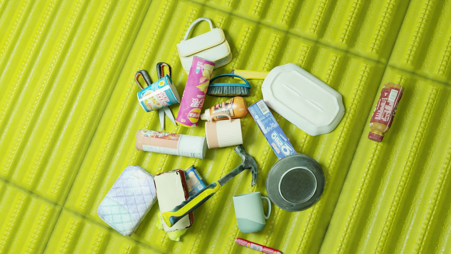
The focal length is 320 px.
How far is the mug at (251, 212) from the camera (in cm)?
95.6
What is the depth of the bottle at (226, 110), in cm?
101.2
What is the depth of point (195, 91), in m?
0.955
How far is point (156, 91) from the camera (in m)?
0.959
